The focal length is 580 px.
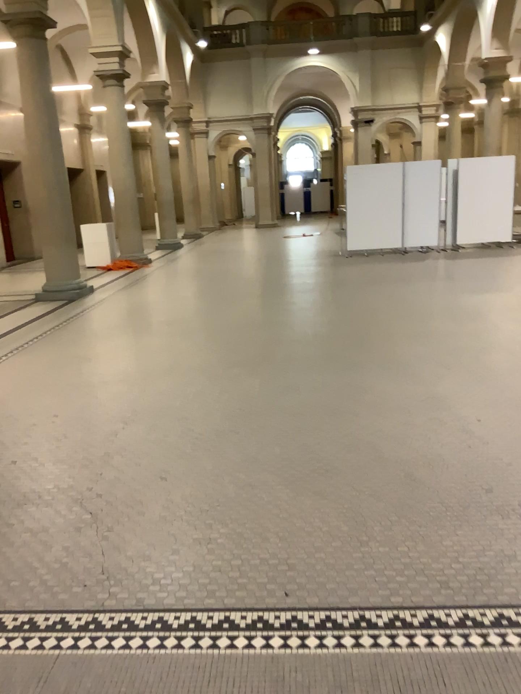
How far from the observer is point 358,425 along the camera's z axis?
12.5ft

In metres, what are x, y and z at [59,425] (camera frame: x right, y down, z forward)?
(-1.42, 0.61, 4.11)

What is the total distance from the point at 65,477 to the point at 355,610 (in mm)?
1908

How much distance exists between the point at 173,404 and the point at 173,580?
2116mm

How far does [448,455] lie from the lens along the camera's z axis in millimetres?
3316

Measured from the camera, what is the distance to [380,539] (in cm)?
256

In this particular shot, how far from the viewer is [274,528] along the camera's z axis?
8.84 ft

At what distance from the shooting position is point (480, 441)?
346cm

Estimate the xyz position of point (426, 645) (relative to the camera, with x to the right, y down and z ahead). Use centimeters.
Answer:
(57, 104, 198)

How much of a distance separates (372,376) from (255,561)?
2.50m

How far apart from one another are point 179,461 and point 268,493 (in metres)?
0.69

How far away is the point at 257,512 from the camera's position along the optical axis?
2840 millimetres

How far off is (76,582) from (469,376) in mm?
3309

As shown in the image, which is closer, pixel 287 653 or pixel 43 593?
pixel 287 653

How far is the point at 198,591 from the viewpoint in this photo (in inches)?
90.2

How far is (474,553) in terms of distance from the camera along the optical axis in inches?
95.6

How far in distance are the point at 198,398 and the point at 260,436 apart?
0.90m

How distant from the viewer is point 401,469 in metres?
3.19

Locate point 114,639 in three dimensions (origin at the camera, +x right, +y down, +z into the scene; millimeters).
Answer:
(-520, 1075, 2070)
